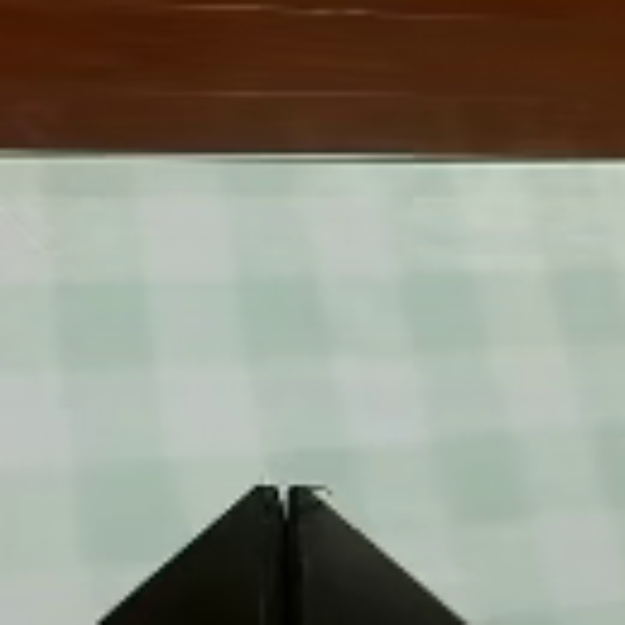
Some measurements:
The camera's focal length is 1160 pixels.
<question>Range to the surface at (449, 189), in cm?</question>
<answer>55.0 centimetres</answer>
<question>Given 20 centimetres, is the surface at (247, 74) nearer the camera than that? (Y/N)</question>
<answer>N</answer>
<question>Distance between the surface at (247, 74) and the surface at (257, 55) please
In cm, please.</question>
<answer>1.6 centimetres</answer>
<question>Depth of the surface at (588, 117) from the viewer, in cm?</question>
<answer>52.3 centimetres</answer>
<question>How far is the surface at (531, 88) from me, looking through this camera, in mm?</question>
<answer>480 millimetres</answer>
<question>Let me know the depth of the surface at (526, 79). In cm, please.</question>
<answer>47.1 centimetres</answer>
